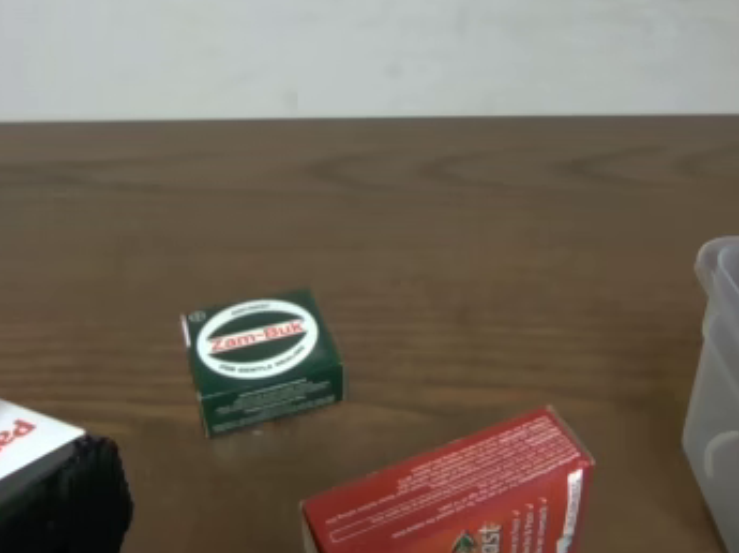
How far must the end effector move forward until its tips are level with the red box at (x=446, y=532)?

6.6 centimeters.

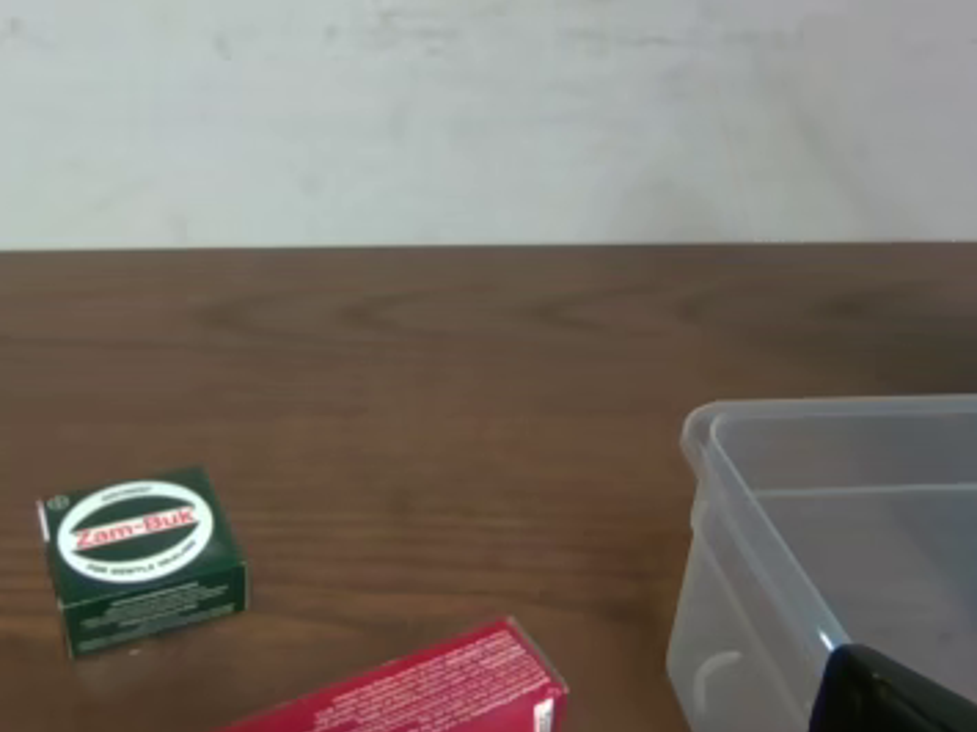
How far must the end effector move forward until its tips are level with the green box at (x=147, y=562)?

18.2 centimeters.

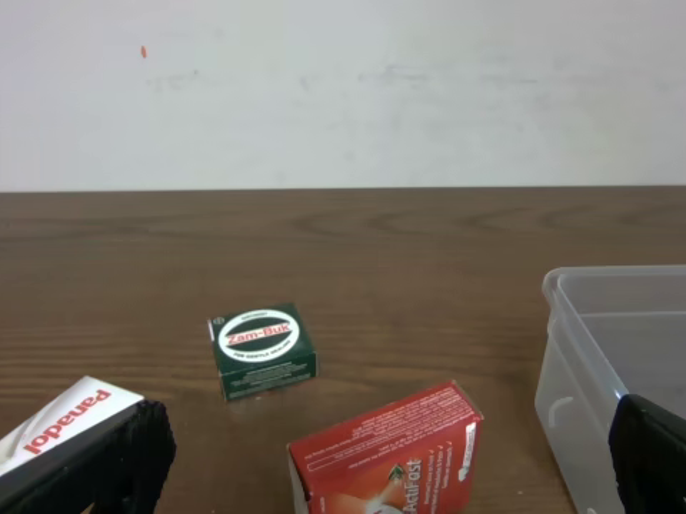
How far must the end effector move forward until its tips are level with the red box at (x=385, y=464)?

6.6 centimeters.

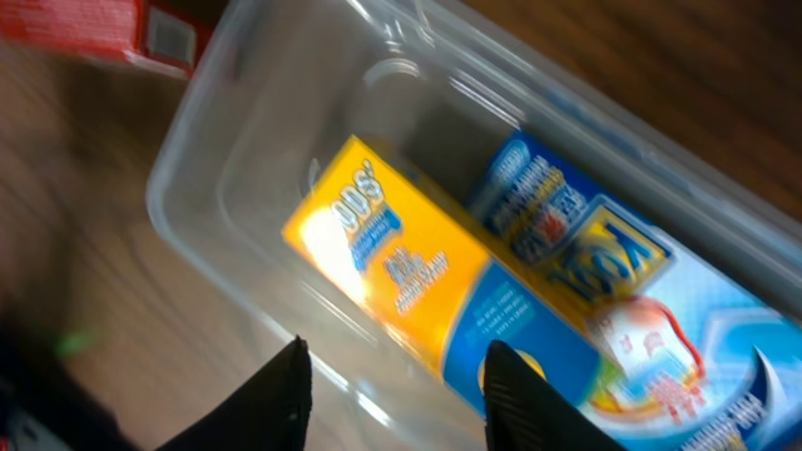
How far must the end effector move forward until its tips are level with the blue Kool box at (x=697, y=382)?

6.7 centimeters.

